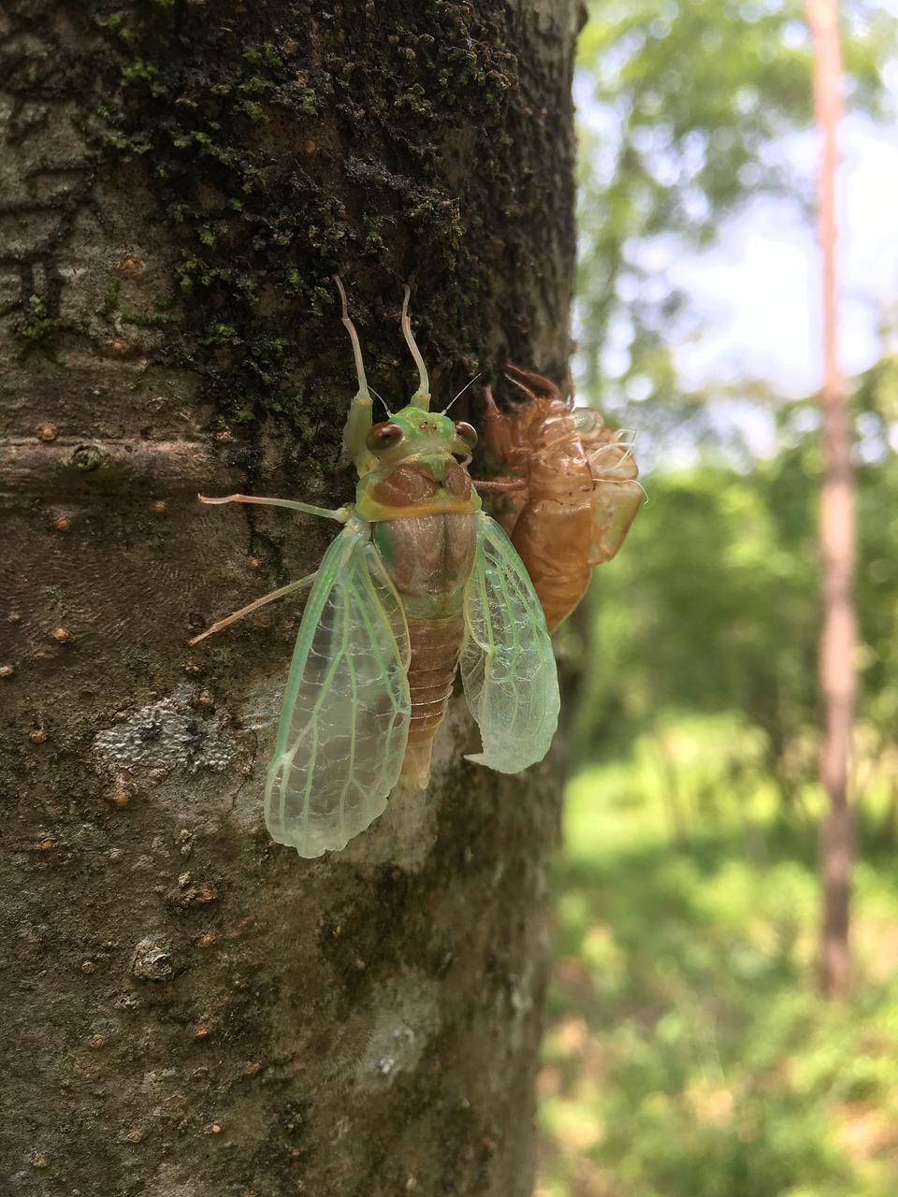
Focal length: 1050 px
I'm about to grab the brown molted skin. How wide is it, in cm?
around 1.3 centimetres
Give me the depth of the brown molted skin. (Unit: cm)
around 10.0 centimetres
